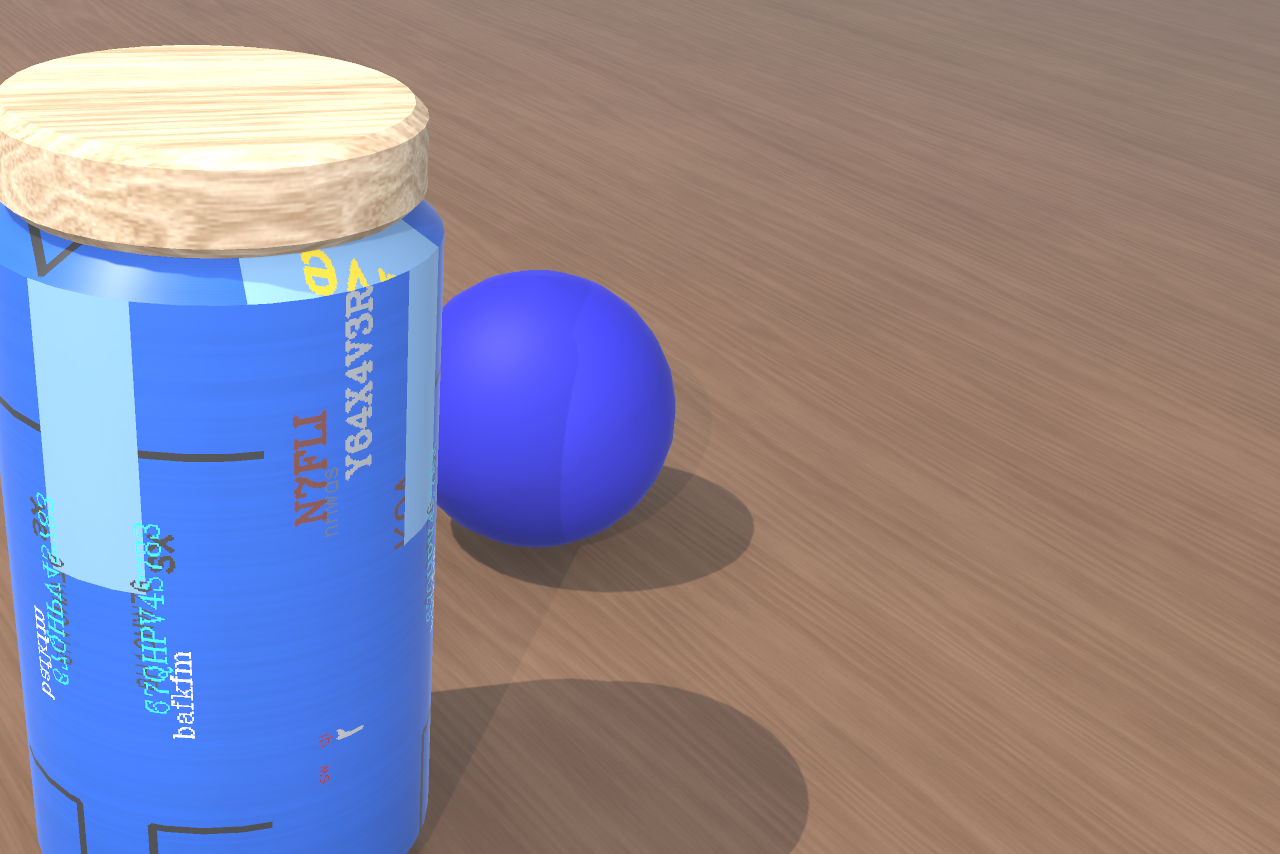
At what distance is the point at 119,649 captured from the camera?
9.55 inches

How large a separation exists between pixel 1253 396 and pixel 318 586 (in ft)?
1.22

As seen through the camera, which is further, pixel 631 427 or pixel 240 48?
pixel 631 427

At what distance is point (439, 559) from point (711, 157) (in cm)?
36.9

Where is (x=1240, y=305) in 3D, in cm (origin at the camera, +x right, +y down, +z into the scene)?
(22.1, -4.5, 59.8)

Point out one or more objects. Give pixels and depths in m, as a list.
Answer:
- ball [548,408]: 0.359 m

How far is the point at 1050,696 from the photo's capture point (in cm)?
35.8

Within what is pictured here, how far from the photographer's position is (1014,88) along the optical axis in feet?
2.90

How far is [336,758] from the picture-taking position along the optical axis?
26.0cm

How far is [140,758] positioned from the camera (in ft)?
0.82

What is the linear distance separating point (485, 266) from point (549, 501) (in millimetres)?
220

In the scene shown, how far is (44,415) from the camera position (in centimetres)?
23.1

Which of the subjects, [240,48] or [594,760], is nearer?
[240,48]

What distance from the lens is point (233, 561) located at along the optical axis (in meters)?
0.24

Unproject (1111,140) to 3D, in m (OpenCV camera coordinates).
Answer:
(0.232, -0.141, 0.800)

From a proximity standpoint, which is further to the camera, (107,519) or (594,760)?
(594,760)

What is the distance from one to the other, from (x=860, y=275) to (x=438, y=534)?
0.813ft

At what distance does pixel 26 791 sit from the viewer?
303 millimetres
